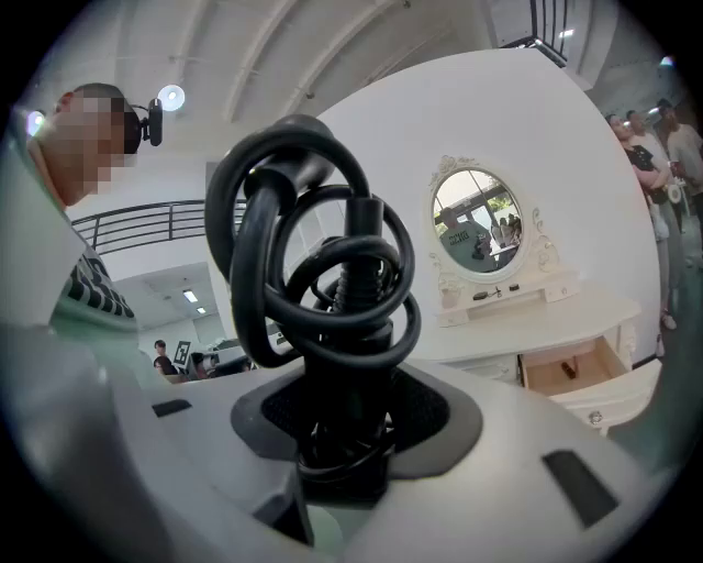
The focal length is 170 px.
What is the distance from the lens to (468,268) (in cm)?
81.7

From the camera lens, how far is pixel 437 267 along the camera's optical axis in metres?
0.916

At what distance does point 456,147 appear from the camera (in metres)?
0.690

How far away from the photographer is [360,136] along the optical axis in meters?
1.074

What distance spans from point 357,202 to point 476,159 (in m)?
1.025

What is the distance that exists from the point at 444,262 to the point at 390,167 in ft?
2.356

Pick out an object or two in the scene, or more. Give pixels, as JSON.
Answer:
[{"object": "coiled cord", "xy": [265, 221]}]

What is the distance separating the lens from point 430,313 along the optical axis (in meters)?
1.027

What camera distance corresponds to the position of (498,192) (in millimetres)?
639

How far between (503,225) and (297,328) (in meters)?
1.031

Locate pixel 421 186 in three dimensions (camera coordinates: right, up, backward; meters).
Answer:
(0.408, 0.554, -0.891)

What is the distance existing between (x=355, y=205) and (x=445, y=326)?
968mm

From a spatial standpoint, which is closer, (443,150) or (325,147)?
(325,147)

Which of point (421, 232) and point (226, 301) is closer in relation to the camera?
point (421, 232)

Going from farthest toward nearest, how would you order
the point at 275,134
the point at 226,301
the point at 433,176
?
the point at 226,301
the point at 433,176
the point at 275,134

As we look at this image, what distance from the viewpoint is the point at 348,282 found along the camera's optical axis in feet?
0.255

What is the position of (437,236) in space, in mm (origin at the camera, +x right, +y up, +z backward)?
(486, 237, -889)

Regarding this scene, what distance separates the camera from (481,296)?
2.459 feet
